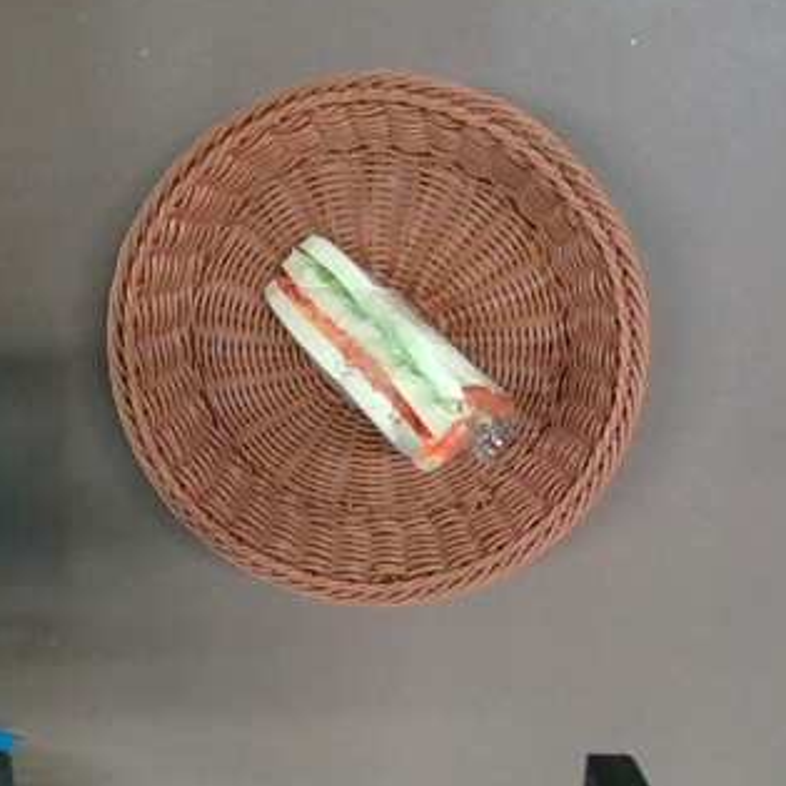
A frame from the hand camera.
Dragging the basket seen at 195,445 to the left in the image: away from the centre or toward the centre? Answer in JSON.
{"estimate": "away from the centre"}

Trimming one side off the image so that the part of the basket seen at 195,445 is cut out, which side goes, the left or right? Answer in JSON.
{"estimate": "left"}

